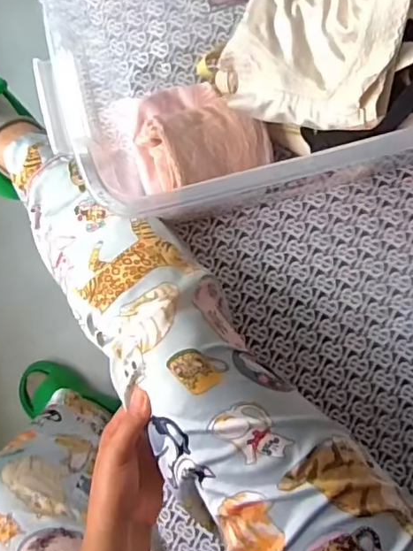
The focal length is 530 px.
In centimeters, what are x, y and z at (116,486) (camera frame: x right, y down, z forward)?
(-7.3, 17.1, 41.9)

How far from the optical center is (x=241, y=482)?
1.293 ft

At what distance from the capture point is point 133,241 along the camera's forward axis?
18.90 inches

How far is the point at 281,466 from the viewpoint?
1.281ft

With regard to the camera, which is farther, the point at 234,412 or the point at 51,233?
the point at 51,233

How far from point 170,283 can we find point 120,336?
2.43 inches

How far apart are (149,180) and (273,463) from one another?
0.299 meters

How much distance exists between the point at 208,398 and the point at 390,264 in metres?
0.257

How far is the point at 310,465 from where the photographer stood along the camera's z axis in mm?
395

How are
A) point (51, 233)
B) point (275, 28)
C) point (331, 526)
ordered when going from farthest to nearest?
1. point (51, 233)
2. point (275, 28)
3. point (331, 526)

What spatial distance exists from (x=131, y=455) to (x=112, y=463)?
0.055 ft

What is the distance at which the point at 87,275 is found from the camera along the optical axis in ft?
1.612

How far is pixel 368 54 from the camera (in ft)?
1.450

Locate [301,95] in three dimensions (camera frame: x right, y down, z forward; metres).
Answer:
(0.080, -0.154, 0.469)

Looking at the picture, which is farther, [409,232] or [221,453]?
[409,232]

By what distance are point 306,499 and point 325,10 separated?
0.383 m

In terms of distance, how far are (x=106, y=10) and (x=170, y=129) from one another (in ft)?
0.648

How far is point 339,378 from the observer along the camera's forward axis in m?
0.536

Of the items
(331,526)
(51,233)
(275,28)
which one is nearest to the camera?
(331,526)

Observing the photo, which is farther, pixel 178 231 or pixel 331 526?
pixel 178 231

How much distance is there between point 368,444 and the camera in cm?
53.0

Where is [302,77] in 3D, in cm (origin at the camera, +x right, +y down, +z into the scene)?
(8.1, -16.7, 46.5)

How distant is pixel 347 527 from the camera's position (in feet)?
1.276
